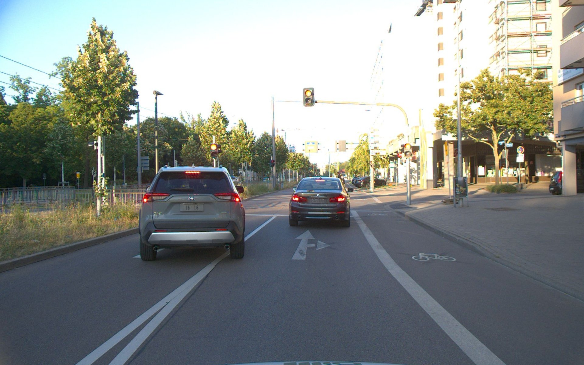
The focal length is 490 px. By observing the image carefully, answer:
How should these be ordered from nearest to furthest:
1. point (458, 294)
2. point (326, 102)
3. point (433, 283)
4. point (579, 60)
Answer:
point (458, 294) → point (433, 283) → point (579, 60) → point (326, 102)

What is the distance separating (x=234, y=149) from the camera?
145 ft

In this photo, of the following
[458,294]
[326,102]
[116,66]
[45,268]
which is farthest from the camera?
[326,102]

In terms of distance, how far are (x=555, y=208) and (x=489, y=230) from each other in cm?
652

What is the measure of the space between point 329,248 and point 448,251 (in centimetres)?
242

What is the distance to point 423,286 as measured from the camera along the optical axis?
670 centimetres

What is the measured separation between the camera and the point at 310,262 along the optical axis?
28.1ft

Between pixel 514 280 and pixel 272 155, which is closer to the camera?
pixel 514 280

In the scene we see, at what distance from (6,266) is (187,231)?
9.36 feet

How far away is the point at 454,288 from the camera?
6652 millimetres

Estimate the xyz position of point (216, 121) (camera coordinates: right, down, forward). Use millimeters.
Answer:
(-5839, -3998, 35493)

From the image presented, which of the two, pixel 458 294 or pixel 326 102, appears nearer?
pixel 458 294

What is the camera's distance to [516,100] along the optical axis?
1661 inches

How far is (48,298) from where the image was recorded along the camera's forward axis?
19.7 feet

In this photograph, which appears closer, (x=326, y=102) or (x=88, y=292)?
(x=88, y=292)

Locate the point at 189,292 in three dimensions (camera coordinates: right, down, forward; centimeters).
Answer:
(-155, 155, 709)

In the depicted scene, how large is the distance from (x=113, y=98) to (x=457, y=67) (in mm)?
14238

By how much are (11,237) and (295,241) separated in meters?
6.05

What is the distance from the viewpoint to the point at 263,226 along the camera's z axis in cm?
1441

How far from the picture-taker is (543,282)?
23.0 feet

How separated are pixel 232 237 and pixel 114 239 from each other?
452 cm

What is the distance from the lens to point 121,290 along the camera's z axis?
6521 millimetres

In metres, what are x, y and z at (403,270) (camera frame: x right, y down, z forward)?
(1.71, 1.40, 7.91)
